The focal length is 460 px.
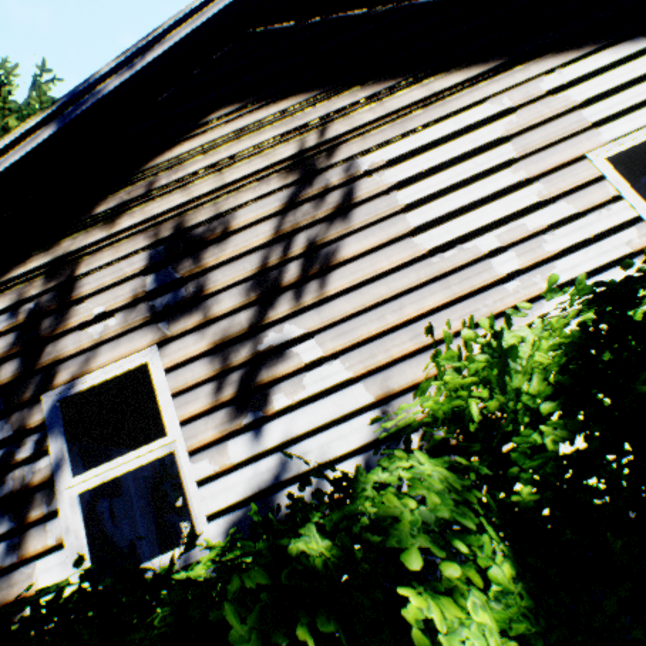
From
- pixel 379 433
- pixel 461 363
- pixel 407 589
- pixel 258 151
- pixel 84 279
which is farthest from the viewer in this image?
pixel 258 151

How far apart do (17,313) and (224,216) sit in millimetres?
2077

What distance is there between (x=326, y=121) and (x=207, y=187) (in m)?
1.34

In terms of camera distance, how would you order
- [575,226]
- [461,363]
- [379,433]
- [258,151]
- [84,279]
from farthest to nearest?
[258,151] → [84,279] → [575,226] → [379,433] → [461,363]

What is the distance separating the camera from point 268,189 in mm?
4132

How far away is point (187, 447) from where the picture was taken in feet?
11.4

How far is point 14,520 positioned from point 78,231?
249 cm

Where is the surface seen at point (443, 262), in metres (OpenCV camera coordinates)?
(0.97, -0.51, 3.76)

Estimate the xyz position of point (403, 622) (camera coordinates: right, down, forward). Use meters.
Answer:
(0.22, 0.82, 1.37)

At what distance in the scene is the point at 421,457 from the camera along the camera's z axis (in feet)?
5.58

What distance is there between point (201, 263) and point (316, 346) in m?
1.29

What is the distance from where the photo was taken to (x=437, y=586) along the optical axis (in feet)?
4.29

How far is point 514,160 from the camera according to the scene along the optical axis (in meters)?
4.00

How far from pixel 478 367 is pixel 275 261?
7.88 ft

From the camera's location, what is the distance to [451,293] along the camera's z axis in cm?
368

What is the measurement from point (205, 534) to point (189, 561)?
197 millimetres

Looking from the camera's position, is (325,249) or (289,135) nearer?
(325,249)

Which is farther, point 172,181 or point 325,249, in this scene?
point 172,181

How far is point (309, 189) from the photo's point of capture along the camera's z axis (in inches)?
161

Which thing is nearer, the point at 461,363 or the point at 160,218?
the point at 461,363

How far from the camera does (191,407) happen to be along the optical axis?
3.58m

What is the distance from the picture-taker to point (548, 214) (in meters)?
3.81

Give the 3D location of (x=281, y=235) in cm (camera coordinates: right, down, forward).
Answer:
(-38, -79, 397)
